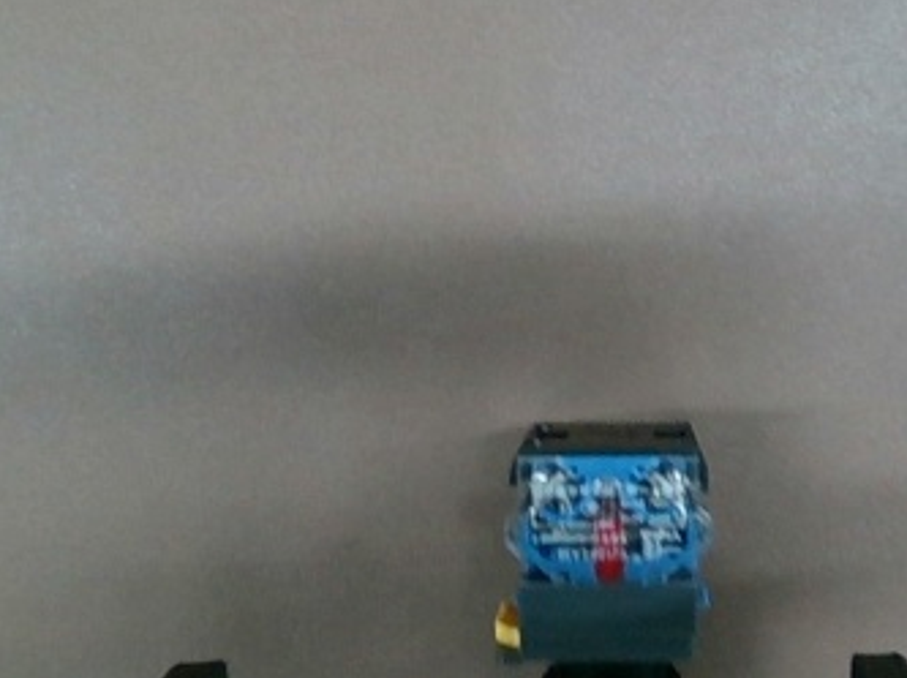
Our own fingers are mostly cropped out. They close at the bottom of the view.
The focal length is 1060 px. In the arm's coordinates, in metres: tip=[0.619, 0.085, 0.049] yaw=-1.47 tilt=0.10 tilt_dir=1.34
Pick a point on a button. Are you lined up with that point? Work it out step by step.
Button: at (606, 649)
Spot straight below the gripper: (559, 622)
Offset right in the picture ~ 0.007 m
Offset up in the picture ~ -0.006 m
Picture right, in the arm's axes = (cos(yaw), sin(yaw)) = (cos(-1.47), sin(-1.47)) = (0.101, -0.995)
Picture up, in the arm's axes = (-sin(yaw), cos(yaw)) = (0.995, 0.101)
Move = offset right * picture right + offset up * picture up = 0.007 * (0.101, -0.995) + (-0.006) * (0.995, 0.101) = (-0.005, -0.008) m
Target = tip + move = (0.619, 0.085) + (-0.005, -0.008) = (0.614, 0.077) m
Distance to move = sqrt((-0.005)**2 + (-0.008)**2) = 0.009 m
Lined up (within 0.02 m)? 0.009 < 0.02, so yes
